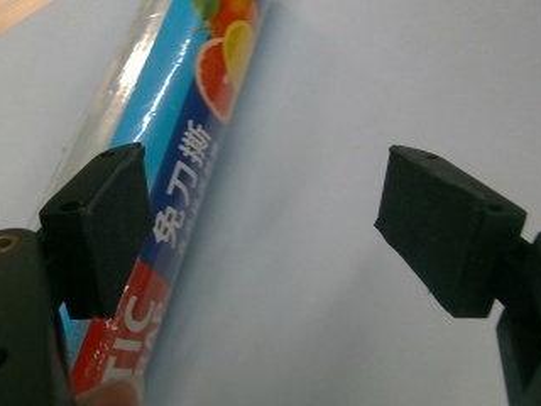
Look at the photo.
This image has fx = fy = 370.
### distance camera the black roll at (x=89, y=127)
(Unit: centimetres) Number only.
Not in this picture

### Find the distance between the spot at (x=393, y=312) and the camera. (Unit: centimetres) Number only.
18.0

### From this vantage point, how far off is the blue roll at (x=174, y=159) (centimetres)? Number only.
13.6

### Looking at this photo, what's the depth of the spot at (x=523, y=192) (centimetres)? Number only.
20.9

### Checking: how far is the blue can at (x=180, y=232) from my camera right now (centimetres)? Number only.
Not visible

